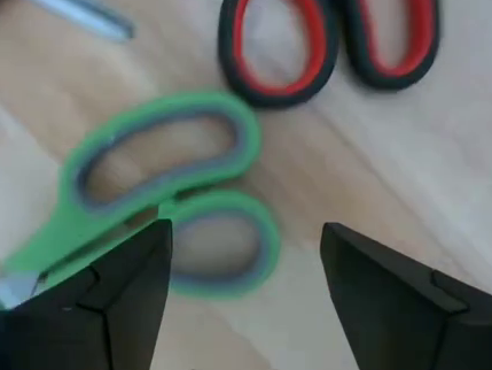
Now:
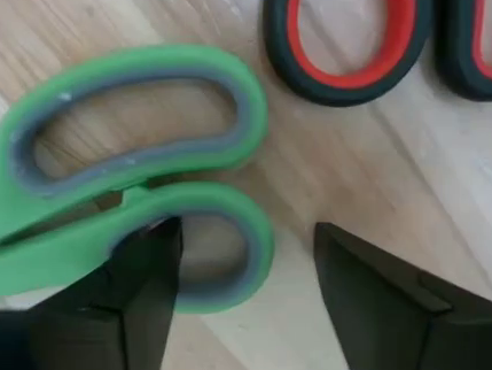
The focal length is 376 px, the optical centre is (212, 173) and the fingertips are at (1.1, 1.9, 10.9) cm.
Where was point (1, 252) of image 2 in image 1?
[64, 267]
